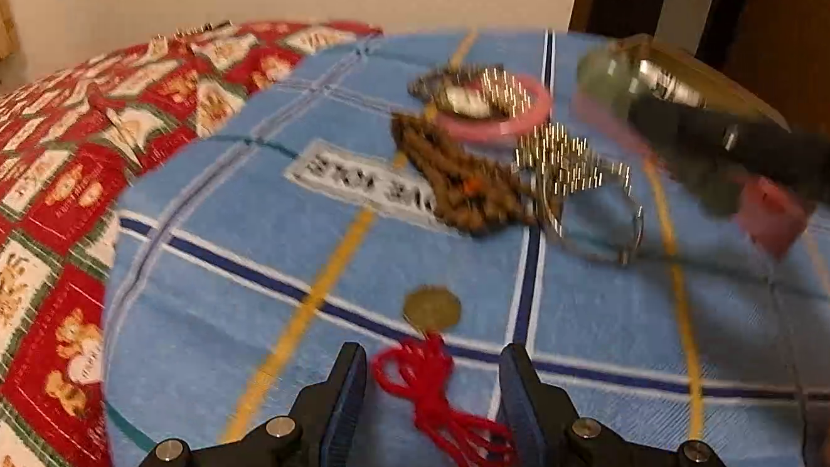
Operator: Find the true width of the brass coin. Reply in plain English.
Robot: To grasp the brass coin, the gripper must open about 23 millimeters.
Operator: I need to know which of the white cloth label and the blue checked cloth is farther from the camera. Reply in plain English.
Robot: Depth comparison of the white cloth label and the blue checked cloth: the farther is the white cloth label.
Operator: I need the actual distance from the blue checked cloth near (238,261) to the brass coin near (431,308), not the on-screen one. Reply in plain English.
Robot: distance from the blue checked cloth to the brass coin is roughly 80 millimeters
